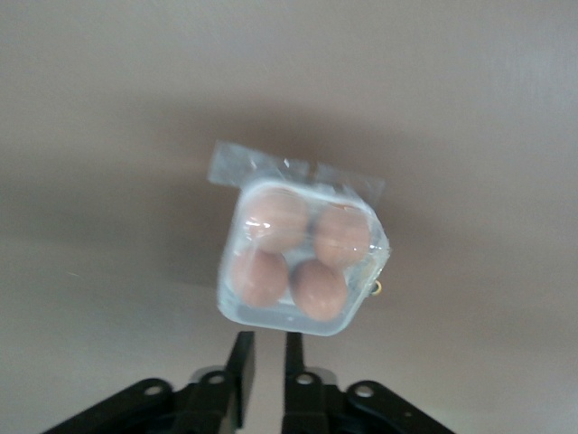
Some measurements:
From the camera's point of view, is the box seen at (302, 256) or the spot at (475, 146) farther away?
That's the spot at (475, 146).

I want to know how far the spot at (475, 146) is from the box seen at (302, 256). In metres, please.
Roughly 0.161 m.

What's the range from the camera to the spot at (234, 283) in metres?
Maybe 0.234 m.

